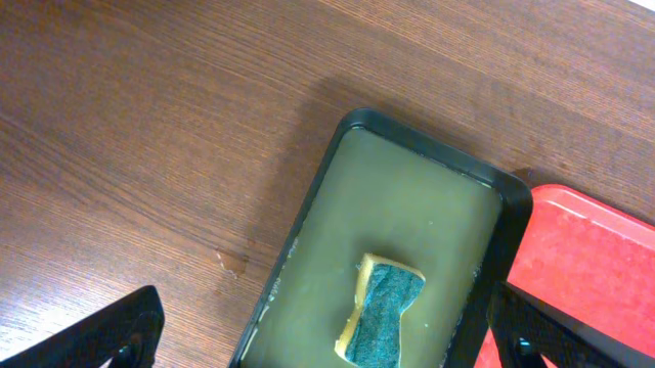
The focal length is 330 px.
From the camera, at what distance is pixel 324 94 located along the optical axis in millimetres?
330

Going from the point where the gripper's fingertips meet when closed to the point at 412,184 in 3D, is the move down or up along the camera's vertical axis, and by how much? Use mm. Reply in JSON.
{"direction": "up", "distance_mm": 34}

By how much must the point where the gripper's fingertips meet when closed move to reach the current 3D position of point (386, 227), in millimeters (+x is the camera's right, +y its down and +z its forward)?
(56, 7, 223)

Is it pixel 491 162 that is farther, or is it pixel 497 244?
pixel 491 162

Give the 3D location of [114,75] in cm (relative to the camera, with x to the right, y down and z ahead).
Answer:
(-20.6, -10.6, 31.6)

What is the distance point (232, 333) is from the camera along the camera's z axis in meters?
0.302

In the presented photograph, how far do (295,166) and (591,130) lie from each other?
1.034 ft

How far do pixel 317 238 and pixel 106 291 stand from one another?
196mm

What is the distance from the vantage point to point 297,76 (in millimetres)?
330

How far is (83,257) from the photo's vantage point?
0.978ft

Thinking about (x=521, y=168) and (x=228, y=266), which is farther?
(x=521, y=168)

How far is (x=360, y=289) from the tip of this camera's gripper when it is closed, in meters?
0.215

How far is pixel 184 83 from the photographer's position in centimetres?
32.1

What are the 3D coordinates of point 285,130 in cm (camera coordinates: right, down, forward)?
(-4.2, -5.3, 32.4)

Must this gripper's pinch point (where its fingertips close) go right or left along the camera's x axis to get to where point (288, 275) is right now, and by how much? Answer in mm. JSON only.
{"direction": "left", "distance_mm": 36}

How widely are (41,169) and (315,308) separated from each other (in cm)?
28.3

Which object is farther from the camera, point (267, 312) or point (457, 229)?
point (457, 229)

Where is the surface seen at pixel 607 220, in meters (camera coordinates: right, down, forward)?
(0.282, 0.036, 0.332)

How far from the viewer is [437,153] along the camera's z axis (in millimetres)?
316

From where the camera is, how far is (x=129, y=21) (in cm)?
32.3

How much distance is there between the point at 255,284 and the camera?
308mm

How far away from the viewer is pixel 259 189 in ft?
1.038

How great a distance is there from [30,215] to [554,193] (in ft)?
1.631

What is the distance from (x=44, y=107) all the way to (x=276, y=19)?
0.235 metres
